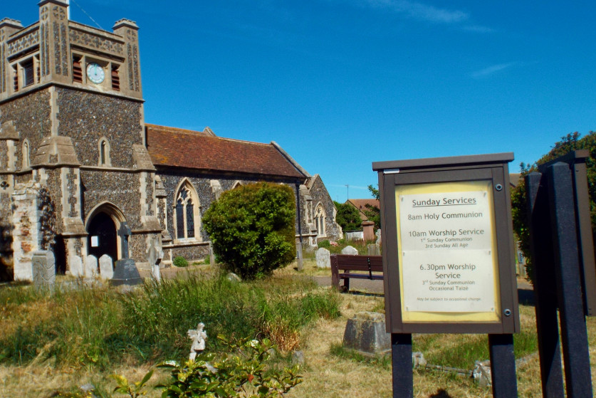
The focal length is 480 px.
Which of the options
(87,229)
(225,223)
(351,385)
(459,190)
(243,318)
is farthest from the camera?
(87,229)

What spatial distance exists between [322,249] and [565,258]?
14625 mm

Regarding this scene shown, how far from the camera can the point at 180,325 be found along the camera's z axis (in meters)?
6.46

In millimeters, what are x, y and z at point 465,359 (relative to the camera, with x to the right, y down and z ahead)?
(1917, 1842, 5615)

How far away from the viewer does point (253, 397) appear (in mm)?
2933

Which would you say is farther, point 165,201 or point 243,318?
point 165,201

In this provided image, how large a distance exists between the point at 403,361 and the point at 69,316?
5196 mm

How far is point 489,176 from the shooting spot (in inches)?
122

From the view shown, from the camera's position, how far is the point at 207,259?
75.6ft

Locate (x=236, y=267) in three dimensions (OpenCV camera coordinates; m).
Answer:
(-1.91, 2.11, 14.73)

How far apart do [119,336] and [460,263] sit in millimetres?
4858

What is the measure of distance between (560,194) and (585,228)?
0.78ft

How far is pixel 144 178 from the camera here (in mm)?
20304

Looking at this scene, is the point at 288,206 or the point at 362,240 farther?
the point at 362,240

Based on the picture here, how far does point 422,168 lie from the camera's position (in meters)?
3.18

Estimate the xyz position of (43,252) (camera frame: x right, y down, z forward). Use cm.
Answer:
(-671, 141, 1240)

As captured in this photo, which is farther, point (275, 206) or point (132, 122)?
point (132, 122)

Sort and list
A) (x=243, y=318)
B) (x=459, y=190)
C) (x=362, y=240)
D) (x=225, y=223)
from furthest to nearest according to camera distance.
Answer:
(x=362, y=240) → (x=225, y=223) → (x=243, y=318) → (x=459, y=190)

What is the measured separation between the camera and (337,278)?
468 inches

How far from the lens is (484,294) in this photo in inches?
120

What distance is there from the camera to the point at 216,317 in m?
6.57

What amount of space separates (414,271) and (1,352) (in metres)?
5.64

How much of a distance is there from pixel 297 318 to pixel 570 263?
484cm
